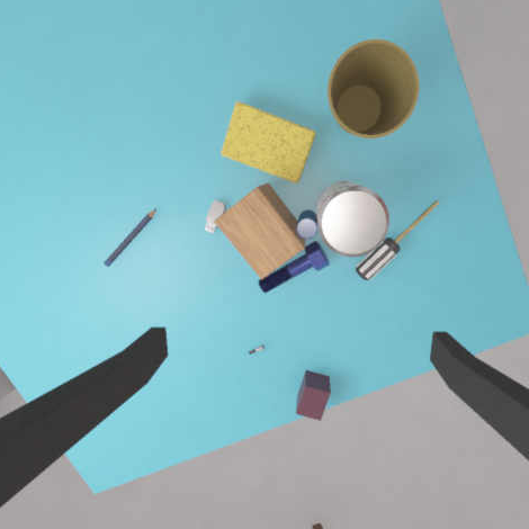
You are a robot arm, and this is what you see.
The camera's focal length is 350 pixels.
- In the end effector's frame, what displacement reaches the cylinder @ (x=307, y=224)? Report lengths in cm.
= right 0.7, up 0.9, forward 24.7
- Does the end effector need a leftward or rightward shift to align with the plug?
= left
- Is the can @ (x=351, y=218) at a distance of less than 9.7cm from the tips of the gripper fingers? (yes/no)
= No
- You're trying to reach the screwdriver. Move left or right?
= right
